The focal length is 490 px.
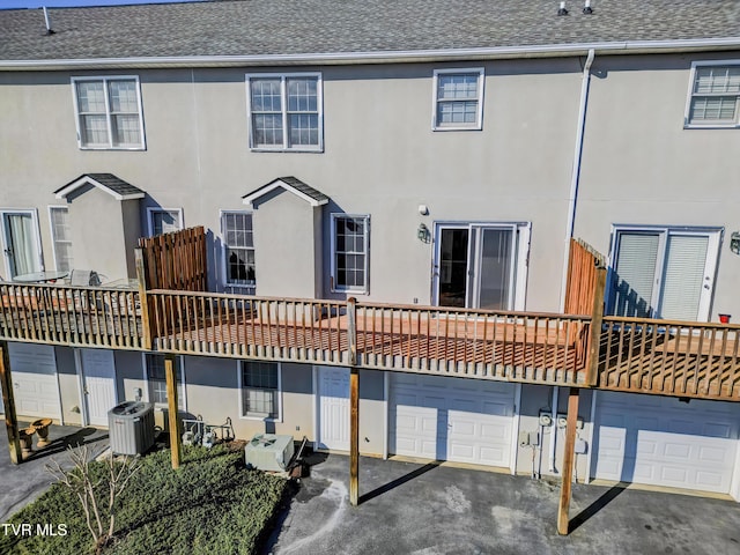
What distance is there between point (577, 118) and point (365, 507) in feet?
27.2

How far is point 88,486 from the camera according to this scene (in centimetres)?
751

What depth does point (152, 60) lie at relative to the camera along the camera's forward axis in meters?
9.94

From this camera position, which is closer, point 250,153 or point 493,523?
point 493,523

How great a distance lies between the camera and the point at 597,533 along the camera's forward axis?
852cm

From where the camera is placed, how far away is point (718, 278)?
9008 millimetres

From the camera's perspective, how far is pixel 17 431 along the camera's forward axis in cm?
1056

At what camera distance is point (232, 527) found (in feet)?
26.5

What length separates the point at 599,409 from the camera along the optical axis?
9.85m

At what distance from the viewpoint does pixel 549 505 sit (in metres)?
9.27

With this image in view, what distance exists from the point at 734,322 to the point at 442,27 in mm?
8037

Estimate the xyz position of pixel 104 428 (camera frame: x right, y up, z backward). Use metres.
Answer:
(-6.57, -3.73, -12.07)

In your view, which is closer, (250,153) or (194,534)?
(194,534)

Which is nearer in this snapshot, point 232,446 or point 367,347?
point 367,347

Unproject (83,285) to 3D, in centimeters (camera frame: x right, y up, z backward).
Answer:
(-604, -16, -1029)

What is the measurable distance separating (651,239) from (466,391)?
15.3 ft

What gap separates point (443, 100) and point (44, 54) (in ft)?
28.4

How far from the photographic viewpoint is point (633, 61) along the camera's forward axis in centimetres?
867

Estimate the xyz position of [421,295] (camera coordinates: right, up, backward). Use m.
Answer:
(1.08, -0.38, -10.26)

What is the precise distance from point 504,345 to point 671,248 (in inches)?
159

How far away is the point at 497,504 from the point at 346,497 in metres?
2.90
